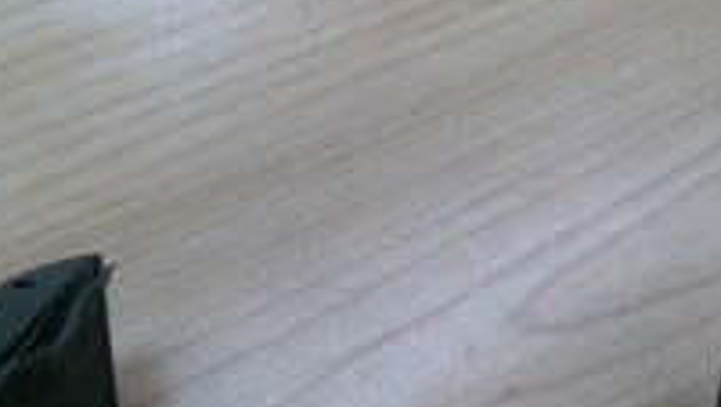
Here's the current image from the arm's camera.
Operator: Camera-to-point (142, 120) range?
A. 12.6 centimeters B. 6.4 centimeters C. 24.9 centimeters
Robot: A. 12.6 centimeters
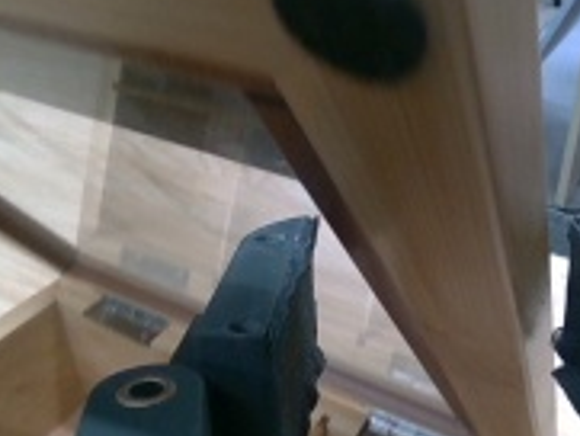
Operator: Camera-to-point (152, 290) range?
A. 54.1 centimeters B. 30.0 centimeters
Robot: B. 30.0 centimeters
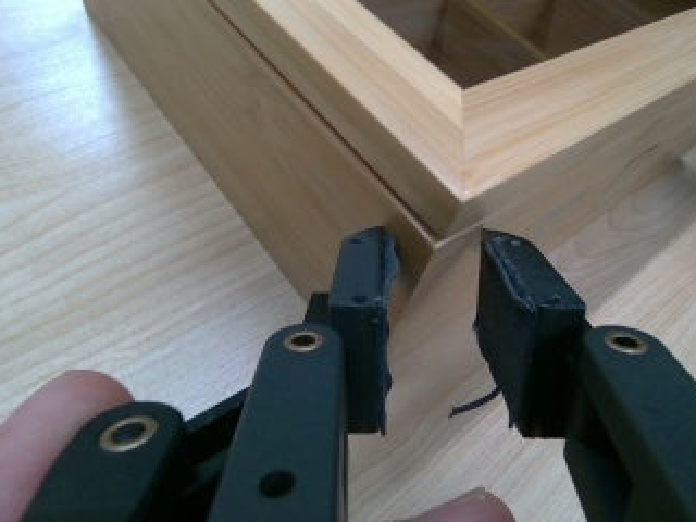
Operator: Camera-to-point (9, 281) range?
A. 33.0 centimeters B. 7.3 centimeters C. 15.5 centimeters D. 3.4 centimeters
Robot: C. 15.5 centimeters
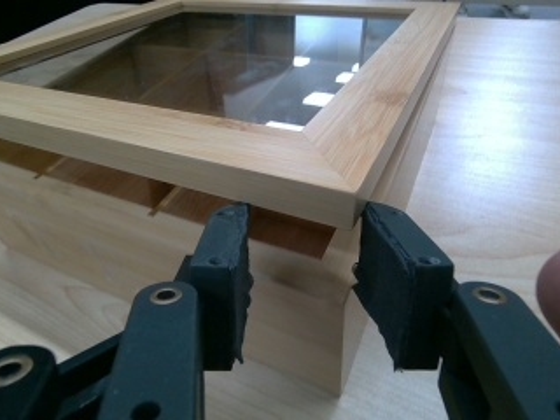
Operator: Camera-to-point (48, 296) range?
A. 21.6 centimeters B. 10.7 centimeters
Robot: A. 21.6 centimeters
